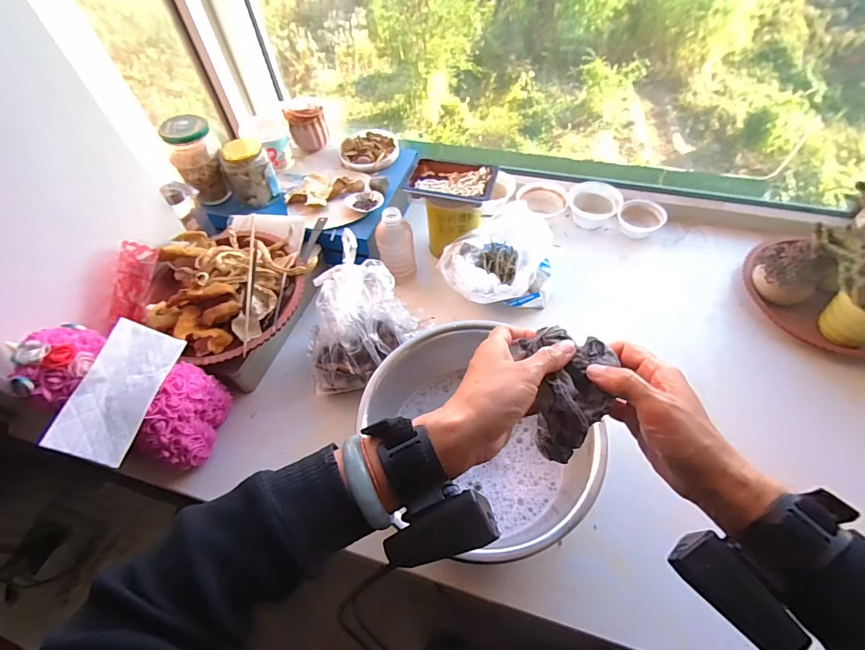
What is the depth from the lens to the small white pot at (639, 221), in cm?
80.9
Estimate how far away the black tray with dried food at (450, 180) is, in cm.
69.4
